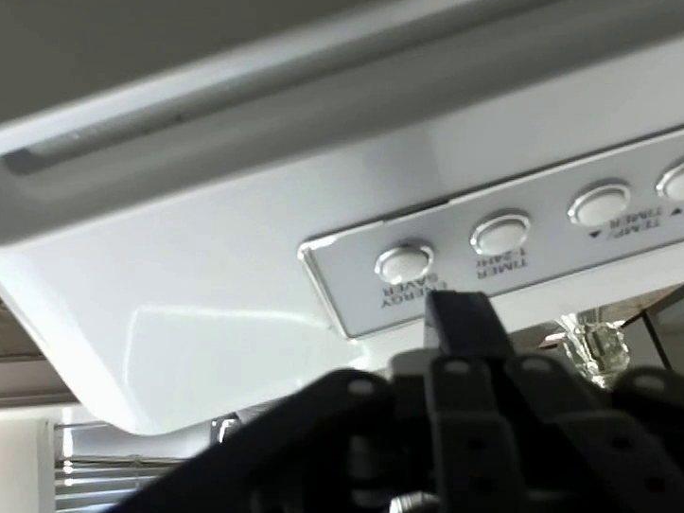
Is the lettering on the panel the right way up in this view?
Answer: No, it's upside down.
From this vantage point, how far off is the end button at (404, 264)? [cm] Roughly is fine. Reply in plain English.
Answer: Looks like 18 cm.
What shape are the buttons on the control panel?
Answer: The buttons are rounded ovals.
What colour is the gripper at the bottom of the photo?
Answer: The gripper is black.
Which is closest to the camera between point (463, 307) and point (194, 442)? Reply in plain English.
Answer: Point (463, 307) is closer to the camera.
